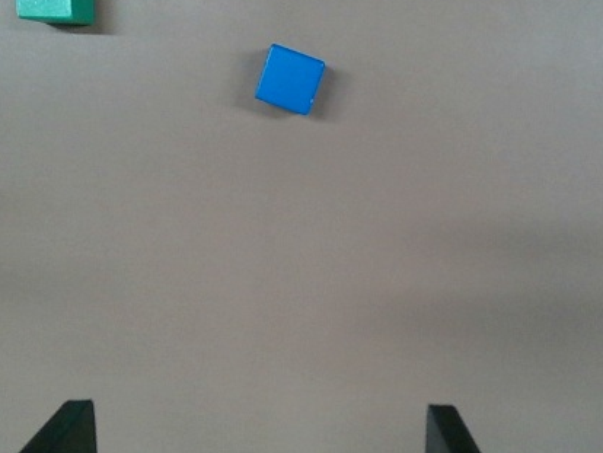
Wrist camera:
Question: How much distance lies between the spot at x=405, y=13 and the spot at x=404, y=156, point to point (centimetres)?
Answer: around 13.5 centimetres

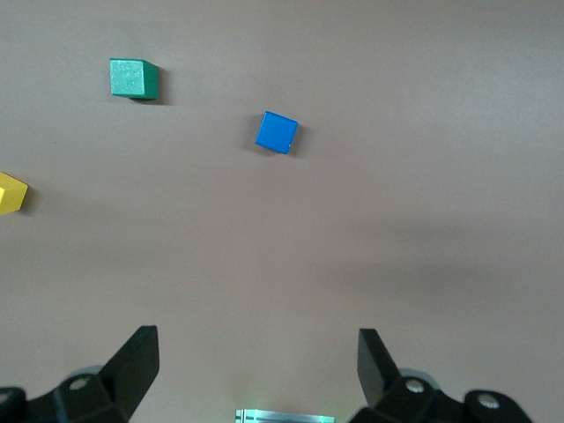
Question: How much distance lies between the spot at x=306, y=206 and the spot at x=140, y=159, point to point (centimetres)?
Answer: around 28.3 centimetres

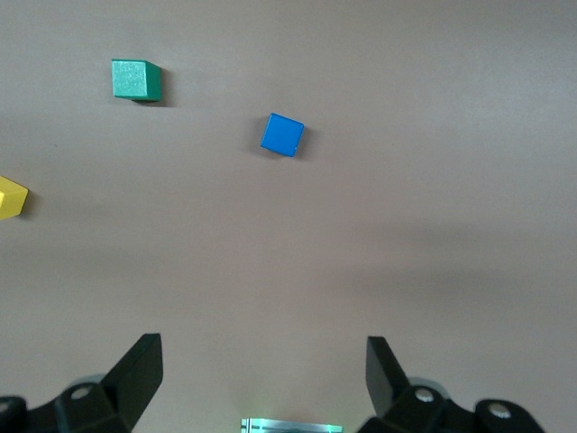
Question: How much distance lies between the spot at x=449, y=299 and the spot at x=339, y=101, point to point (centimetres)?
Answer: around 38.4 centimetres

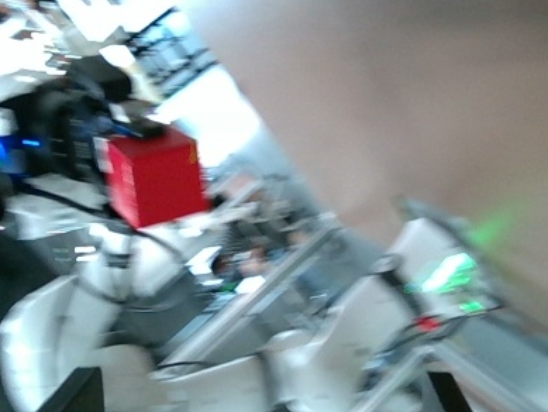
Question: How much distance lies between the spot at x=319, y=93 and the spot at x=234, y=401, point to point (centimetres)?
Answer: around 55.1 centimetres

